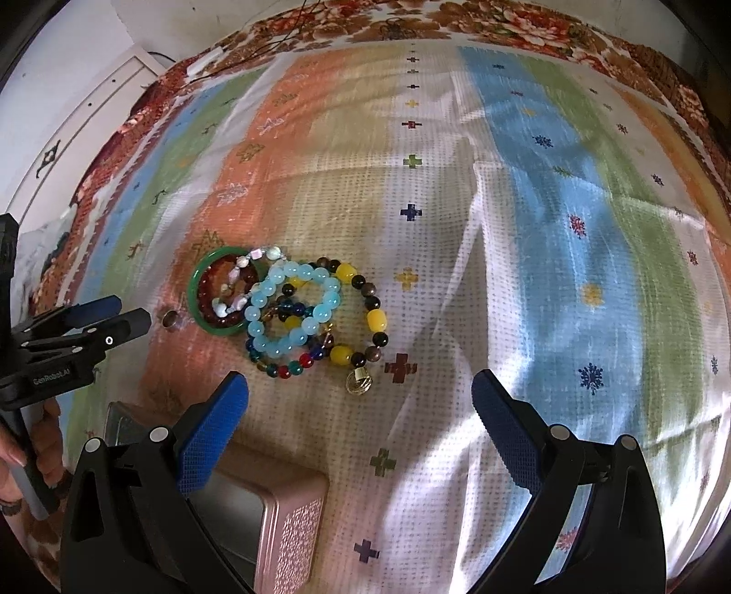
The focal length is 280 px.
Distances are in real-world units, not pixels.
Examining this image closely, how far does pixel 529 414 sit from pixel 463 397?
0.246 feet

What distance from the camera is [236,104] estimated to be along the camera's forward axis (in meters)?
0.367

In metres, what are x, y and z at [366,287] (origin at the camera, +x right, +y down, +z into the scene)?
(0.001, -0.008, 0.182)

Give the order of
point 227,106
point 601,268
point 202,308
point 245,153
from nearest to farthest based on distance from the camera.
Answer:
point 601,268 → point 202,308 → point 245,153 → point 227,106

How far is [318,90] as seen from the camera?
323 millimetres

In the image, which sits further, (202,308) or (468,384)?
(202,308)

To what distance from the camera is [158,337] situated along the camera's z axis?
20.9cm

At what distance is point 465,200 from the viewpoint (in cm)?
19.6

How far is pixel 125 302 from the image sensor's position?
0.236m

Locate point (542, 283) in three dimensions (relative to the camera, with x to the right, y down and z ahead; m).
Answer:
(0.121, -0.011, 0.165)

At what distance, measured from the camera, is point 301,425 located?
0.538 ft

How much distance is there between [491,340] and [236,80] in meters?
0.682

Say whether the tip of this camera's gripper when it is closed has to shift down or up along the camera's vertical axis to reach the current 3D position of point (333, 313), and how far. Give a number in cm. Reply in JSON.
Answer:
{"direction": "up", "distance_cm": 2.7}

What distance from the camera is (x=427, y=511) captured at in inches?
4.75

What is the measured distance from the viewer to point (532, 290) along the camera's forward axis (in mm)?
165

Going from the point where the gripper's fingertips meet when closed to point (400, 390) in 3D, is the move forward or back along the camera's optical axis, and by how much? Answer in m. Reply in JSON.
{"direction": "forward", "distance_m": 0.030}

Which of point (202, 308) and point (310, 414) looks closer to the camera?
point (310, 414)

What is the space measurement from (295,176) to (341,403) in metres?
0.209

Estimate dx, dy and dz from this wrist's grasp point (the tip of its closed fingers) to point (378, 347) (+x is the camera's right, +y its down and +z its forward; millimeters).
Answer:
(7, -6, 43)

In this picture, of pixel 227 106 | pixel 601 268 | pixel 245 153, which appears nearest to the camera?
pixel 601 268

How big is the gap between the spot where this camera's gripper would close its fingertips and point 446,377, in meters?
0.054

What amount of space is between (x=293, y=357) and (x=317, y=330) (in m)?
0.025

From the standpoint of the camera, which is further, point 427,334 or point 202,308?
point 202,308

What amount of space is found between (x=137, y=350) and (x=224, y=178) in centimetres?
21.5

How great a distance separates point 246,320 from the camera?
0.194 metres

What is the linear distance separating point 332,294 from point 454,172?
0.473 ft

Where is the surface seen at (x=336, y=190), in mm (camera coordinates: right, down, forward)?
(-24, -94, 230)
